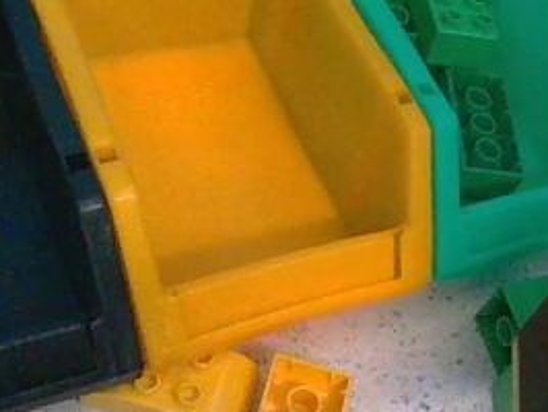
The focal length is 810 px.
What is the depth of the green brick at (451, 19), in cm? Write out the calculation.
Physical size ≈ 3.8 cm
Edges: (415, 19), (493, 19)
Apparent size = 493 - 415 = 78 px
Distance = focal length * physical size / apparent size = 810 * 3.8 / 78 = 39.5 cm
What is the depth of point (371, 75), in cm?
31.0
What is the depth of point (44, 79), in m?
0.270
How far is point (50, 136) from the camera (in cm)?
26.1
